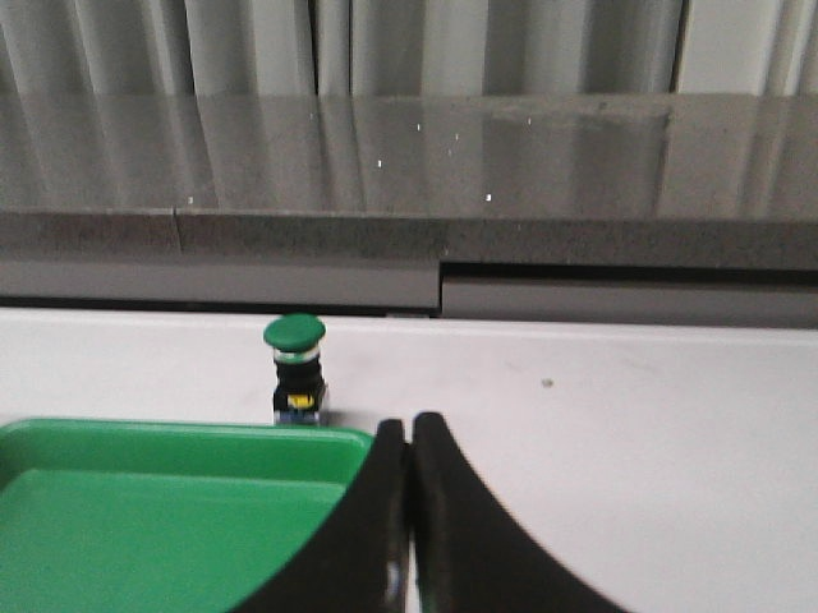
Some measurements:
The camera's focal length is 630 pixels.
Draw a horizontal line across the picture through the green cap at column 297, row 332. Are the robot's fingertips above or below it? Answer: Below.
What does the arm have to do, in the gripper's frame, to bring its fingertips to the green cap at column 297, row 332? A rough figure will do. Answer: Left by 7 cm, down by 9 cm, forward by 25 cm.
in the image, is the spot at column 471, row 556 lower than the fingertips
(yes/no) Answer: Yes.
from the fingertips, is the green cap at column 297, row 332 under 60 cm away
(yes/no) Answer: Yes.
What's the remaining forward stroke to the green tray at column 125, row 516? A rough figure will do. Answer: 19 cm.
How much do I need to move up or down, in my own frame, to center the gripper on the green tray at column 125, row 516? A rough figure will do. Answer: Down by 17 cm.
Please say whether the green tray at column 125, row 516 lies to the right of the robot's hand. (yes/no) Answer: No.
